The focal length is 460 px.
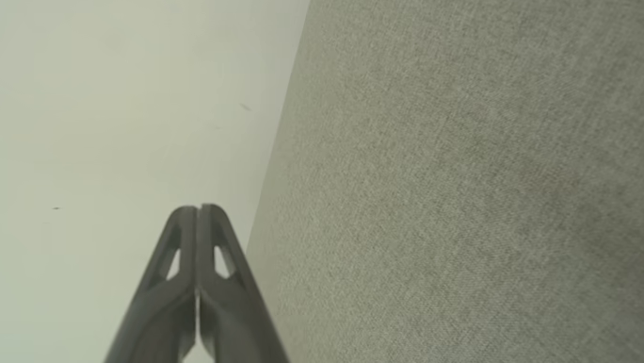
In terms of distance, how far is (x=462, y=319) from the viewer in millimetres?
200

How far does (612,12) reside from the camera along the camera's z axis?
16.4 cm

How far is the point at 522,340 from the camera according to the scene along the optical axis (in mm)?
175

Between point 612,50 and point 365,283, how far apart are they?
0.156 m

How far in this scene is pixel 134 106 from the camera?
0.561m

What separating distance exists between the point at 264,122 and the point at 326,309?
359 millimetres

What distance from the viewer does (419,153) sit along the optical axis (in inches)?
9.46

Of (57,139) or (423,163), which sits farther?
(57,139)

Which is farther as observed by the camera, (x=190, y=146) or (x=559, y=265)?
(x=190, y=146)

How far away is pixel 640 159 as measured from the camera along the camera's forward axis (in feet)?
0.497

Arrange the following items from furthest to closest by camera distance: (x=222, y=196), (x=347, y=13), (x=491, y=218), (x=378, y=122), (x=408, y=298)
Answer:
(x=222, y=196) > (x=347, y=13) > (x=378, y=122) > (x=408, y=298) > (x=491, y=218)

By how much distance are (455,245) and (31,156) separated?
21.89 inches

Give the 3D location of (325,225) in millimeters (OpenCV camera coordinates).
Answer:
(1, 31, 332)

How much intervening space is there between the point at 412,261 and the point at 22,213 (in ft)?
1.885

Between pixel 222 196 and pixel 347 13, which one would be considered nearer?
pixel 347 13

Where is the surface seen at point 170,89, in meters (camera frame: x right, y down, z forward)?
(-0.190, -0.119, 0.565)

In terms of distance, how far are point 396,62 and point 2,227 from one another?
1.947 feet

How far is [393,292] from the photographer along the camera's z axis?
0.797ft

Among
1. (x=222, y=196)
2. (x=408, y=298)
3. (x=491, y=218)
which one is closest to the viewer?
(x=491, y=218)

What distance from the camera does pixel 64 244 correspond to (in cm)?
61.2

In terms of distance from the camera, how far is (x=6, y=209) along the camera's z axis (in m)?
0.567

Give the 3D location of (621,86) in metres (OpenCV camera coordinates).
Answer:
(0.087, -0.028, 0.159)

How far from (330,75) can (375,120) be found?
0.097m
